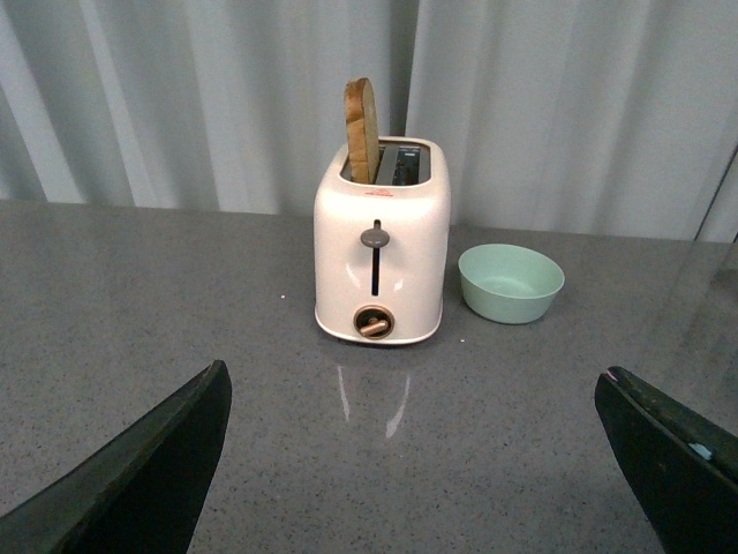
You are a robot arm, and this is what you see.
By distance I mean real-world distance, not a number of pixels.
The vector from the spot at pixel 405,384 to the spot at pixel 447,326 has a length of 107 millimetres.
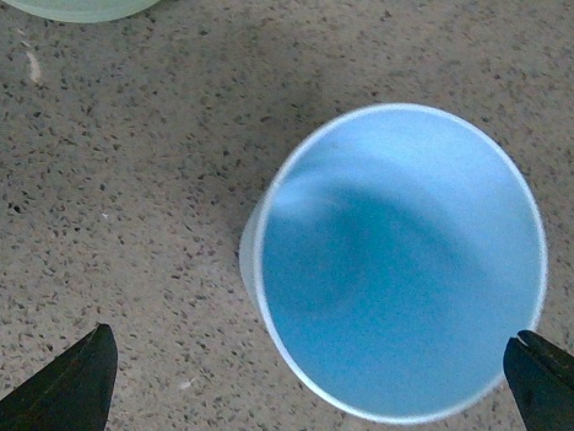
The vector from the spot at pixel 61,176 to the spot at pixel 497,173 has a length of 144 millimetres.
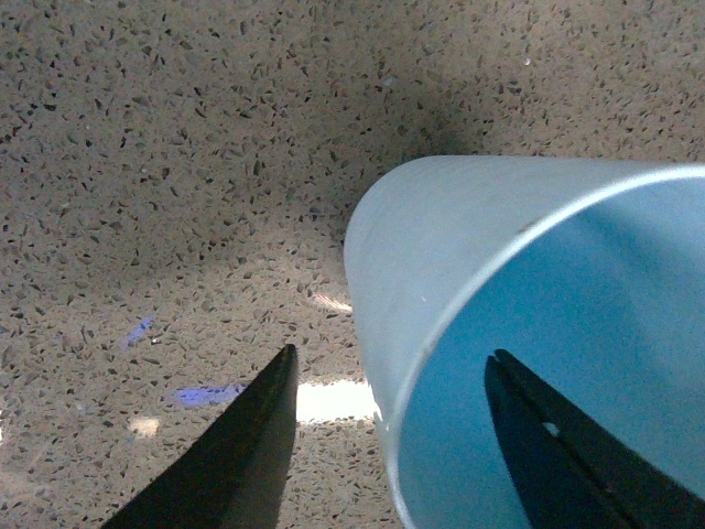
The vector from the spot at pixel 316,313 to the spot at pixel 212,393 has a length of 42 millimetres.
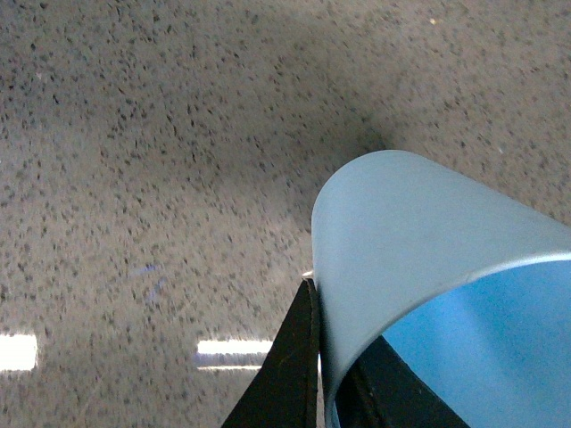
The vector from the spot at pixel 170,378 to the spot at pixel 308,88 has a length of 149 millimetres.
